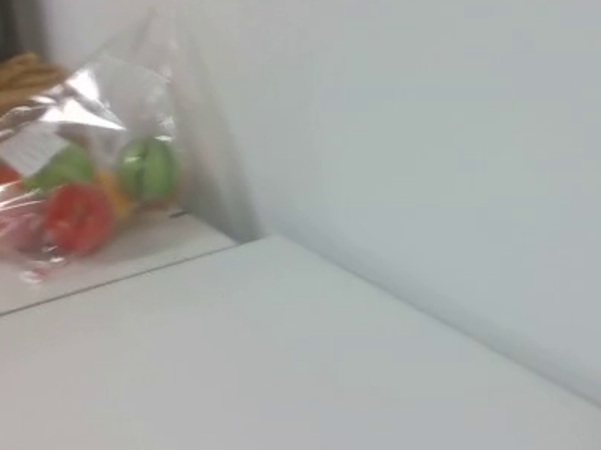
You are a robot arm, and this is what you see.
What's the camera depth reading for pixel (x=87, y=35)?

It's roughly 1.115 m from the lens.

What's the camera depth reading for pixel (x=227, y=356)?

It's roughly 0.642 m from the lens.

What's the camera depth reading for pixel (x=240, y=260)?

It's roughly 0.813 m from the lens.

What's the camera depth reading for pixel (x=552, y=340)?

It's roughly 0.585 m from the lens.

